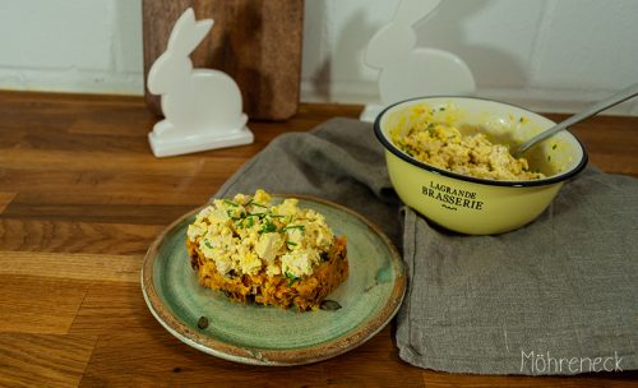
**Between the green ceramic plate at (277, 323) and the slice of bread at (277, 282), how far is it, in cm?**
3.0

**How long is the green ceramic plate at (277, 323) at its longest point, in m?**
0.189

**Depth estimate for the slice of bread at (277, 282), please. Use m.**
0.648

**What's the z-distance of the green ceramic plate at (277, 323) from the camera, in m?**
0.648

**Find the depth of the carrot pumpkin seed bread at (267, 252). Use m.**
0.638

